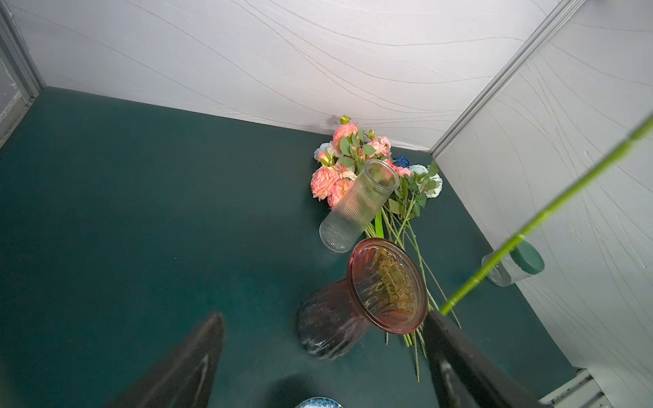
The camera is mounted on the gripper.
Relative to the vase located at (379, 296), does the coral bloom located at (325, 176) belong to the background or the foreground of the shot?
The background
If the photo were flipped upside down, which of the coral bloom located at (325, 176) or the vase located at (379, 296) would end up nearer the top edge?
The vase
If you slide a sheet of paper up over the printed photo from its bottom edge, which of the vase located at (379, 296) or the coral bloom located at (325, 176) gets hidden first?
The vase
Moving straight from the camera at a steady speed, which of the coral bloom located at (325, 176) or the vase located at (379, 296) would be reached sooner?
The vase
